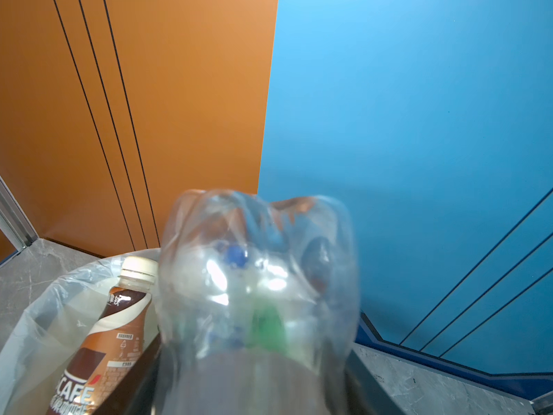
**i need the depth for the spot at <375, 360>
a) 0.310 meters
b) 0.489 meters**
b) 0.489 meters

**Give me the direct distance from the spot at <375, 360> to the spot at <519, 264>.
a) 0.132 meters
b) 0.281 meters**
b) 0.281 meters

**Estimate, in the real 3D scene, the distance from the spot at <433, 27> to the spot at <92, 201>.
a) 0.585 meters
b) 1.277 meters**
a) 0.585 meters

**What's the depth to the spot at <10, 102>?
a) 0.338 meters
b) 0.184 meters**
a) 0.338 meters

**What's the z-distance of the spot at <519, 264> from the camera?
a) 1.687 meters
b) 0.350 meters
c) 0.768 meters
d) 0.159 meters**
b) 0.350 meters

